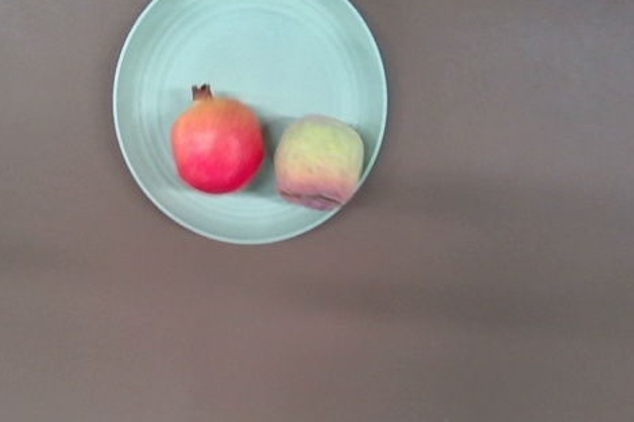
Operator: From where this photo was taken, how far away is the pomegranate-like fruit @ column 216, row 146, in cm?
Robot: 38.5 centimetres
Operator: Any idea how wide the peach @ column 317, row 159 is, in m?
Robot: 0.072 metres
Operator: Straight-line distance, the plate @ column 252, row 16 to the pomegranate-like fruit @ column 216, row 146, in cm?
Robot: 12.7 centimetres
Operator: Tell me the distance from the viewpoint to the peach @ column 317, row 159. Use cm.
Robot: 40.5 centimetres
